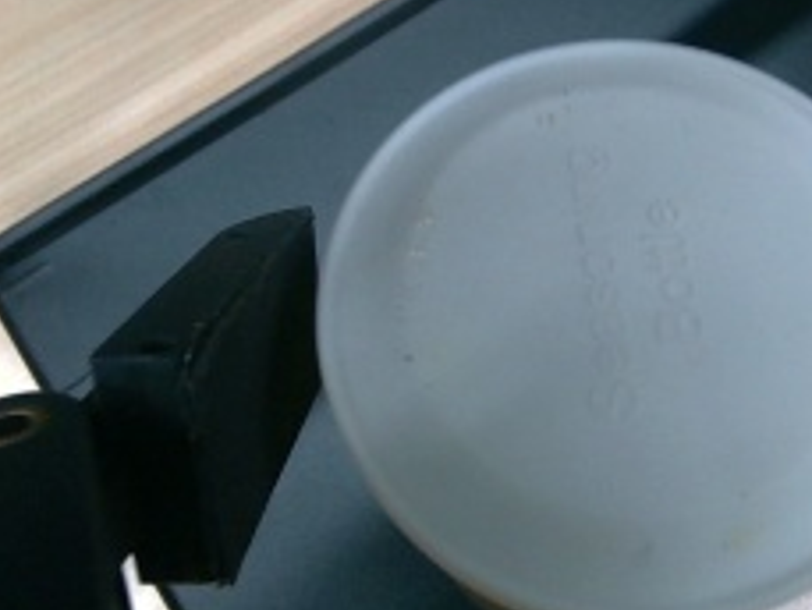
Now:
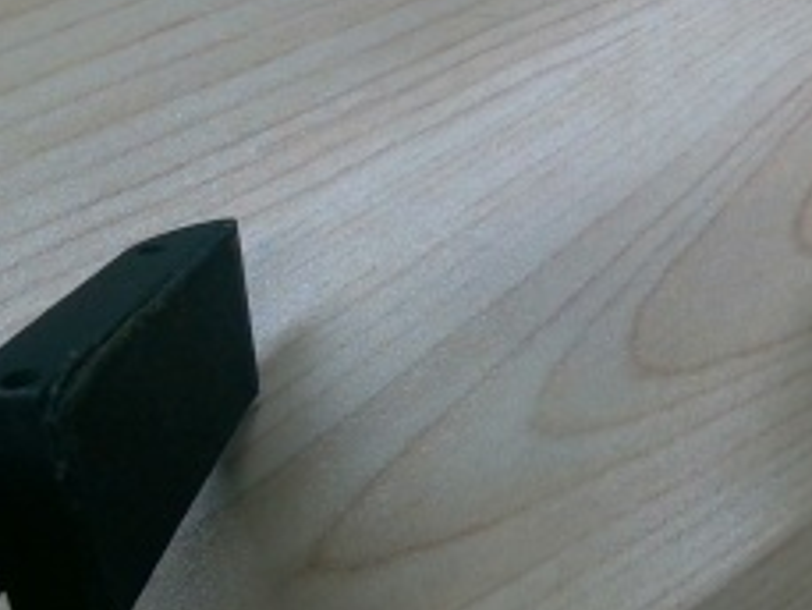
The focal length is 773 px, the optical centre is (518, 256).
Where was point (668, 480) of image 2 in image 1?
out of view
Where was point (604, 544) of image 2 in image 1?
out of view
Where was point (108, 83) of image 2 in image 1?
out of view
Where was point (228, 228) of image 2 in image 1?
on the gripper
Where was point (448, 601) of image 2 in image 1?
out of view
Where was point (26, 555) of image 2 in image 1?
on the gripper
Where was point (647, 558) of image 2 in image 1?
out of view
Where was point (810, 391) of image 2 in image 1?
out of view
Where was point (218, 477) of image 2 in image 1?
on the gripper
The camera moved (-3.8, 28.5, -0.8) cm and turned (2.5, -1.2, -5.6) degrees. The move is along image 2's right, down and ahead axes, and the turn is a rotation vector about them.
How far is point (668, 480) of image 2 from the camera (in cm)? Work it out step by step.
Match in image 1: out of view, so can't triangulate
Depth by eye ≈ 10.5 cm
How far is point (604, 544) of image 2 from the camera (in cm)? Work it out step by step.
Match in image 1: out of view, so can't triangulate
Depth by eye ≈ 10.1 cm
